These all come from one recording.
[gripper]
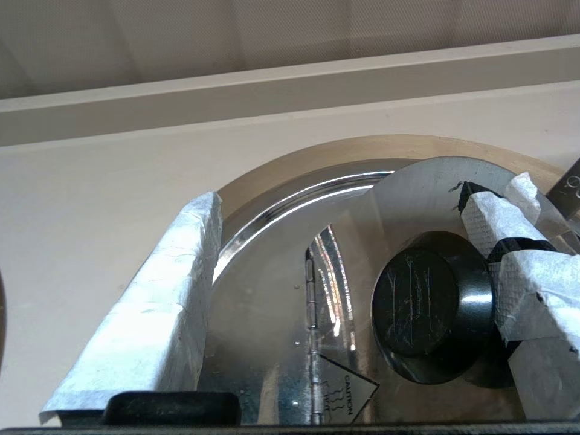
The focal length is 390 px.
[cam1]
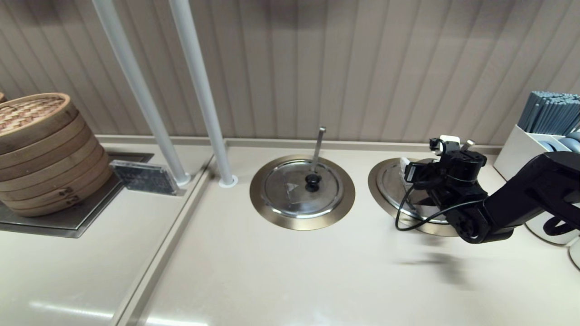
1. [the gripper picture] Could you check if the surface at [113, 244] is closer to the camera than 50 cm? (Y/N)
Y
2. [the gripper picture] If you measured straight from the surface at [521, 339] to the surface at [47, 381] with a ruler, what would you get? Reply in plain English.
The distance is about 18.2 cm.
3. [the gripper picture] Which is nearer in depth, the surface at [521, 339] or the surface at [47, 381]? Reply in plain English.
The closer one is the surface at [521, 339].
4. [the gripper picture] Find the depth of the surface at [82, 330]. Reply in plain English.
That's 18.2 cm.
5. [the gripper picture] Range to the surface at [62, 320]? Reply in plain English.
Approximately 18.6 cm.
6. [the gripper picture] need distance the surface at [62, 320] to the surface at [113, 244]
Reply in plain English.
Best guess: 4.3 cm.
